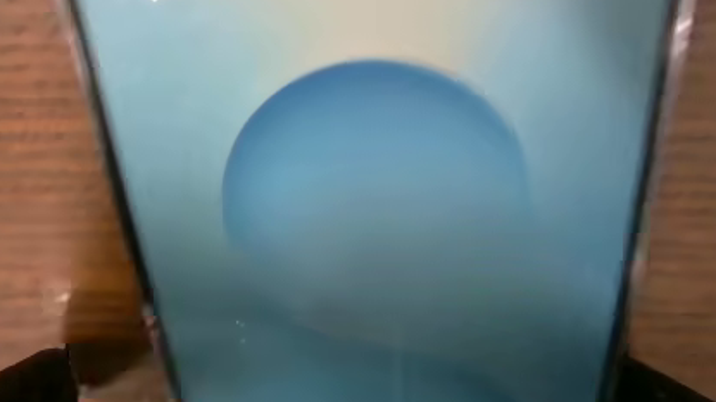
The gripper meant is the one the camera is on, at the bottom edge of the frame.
**Relative to the gripper's current aim, how far over and up or down is the phone? I need it in centimetres.**
right: 0, up: 6

**Compute the depth of the phone in camera coordinates. I need it in centimetres.**
7

